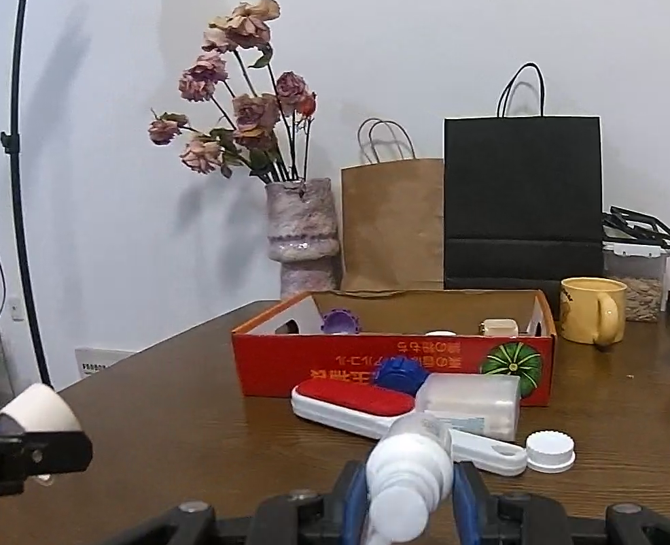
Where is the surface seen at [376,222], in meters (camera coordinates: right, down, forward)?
(0.073, -0.090, 0.912)

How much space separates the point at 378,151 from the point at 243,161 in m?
0.253

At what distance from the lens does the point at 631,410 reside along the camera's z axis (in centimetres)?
40.5

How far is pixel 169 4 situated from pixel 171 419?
1076mm

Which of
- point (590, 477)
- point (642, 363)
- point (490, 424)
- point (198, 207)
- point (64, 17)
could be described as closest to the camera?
point (590, 477)

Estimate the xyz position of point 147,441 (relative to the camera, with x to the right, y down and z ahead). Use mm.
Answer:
(-187, 154, 448)

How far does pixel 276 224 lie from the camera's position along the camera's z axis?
930mm

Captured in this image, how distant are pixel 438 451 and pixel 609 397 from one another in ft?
1.308

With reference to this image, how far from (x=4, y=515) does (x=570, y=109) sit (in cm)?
95.6

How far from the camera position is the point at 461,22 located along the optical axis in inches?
33.13

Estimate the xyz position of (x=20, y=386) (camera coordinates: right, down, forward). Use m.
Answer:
(-1.275, 0.388, 1.706)

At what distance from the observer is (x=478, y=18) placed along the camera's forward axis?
0.827 meters

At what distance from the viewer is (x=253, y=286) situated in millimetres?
1132

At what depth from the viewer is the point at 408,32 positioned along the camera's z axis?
888mm

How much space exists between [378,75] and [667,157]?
0.549 meters

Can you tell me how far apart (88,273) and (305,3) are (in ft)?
3.129

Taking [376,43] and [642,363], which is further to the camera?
[376,43]

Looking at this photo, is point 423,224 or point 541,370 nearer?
point 541,370

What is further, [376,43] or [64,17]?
[64,17]

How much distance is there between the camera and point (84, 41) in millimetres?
1270

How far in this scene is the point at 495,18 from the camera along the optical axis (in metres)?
0.813

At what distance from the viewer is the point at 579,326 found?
614mm

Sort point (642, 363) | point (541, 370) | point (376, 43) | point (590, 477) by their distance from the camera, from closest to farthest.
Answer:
1. point (590, 477)
2. point (541, 370)
3. point (642, 363)
4. point (376, 43)
